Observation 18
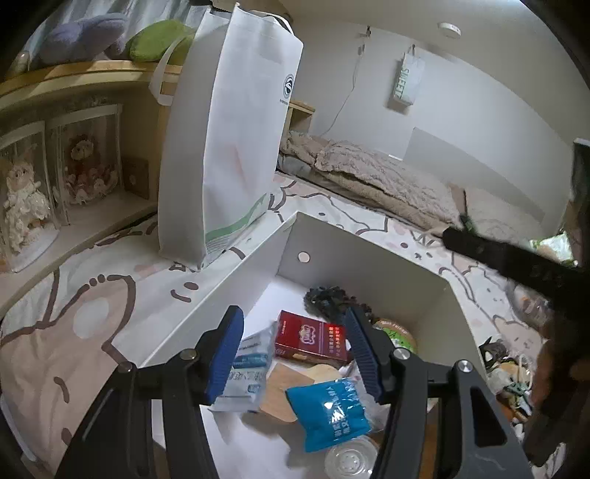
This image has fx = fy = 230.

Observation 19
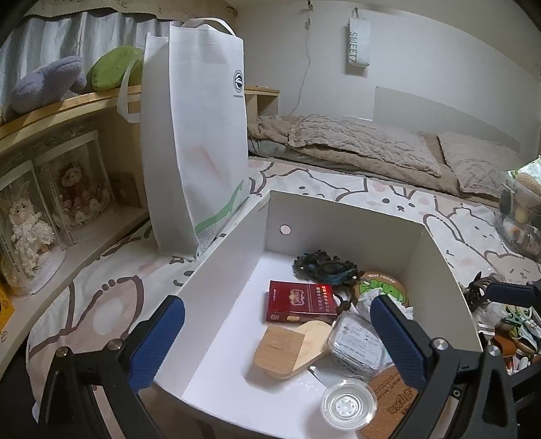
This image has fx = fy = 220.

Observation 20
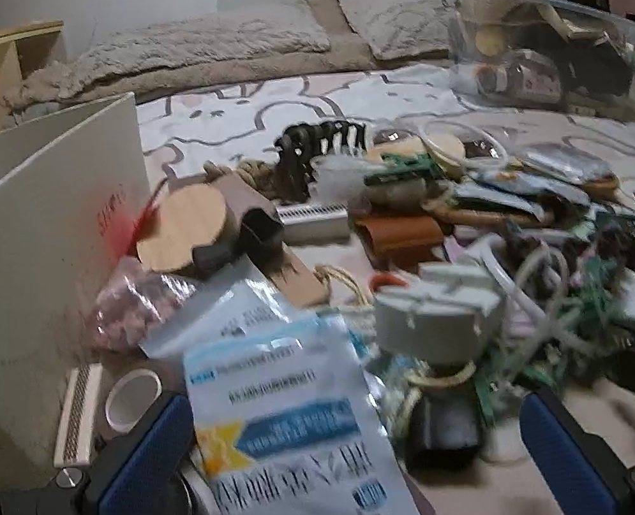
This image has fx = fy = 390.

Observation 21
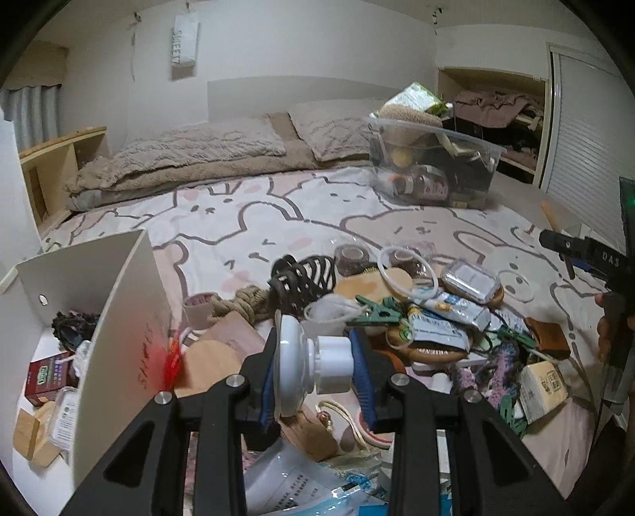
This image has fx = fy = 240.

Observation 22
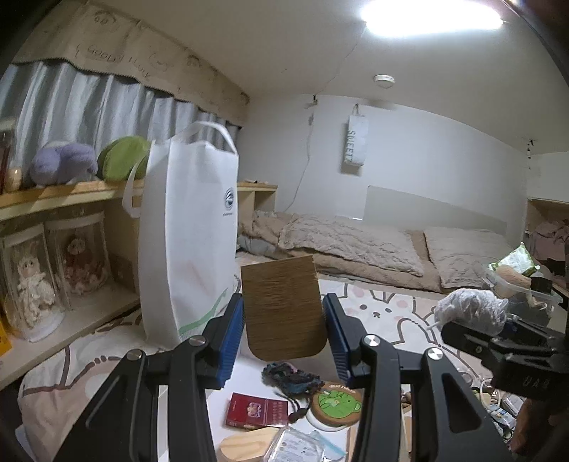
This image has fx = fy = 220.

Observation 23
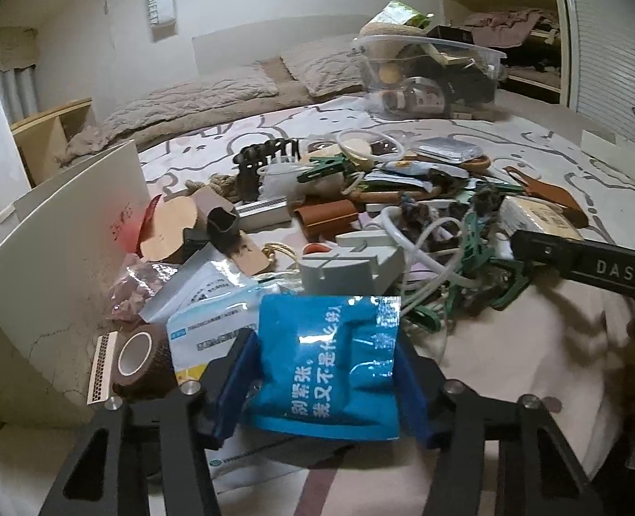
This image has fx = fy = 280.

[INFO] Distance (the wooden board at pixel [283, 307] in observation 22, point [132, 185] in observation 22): 421 mm
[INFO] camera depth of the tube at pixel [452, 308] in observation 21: 224 mm
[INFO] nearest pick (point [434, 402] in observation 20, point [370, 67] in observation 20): Point [434, 402] in observation 20
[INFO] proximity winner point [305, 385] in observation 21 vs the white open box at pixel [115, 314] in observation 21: Point [305, 385] in observation 21
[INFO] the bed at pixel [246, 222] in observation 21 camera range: 457 mm
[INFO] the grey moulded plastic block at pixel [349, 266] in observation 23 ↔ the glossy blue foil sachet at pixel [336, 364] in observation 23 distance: 48 mm
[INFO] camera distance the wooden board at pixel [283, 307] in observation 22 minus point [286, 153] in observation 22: -1190 mm
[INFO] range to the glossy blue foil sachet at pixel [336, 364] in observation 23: 98 mm
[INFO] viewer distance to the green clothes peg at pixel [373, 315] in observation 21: 209 mm
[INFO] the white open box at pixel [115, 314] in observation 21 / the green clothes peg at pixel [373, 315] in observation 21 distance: 205 mm
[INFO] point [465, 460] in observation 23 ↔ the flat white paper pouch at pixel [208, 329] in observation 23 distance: 120 mm
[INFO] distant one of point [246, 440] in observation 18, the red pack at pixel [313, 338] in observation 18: The red pack at pixel [313, 338] in observation 18
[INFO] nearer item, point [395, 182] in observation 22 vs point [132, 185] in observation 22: Point [132, 185] in observation 22
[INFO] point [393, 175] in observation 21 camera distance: 542 mm
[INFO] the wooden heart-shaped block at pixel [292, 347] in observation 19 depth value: 199 mm
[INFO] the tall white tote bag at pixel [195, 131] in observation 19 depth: 294 mm
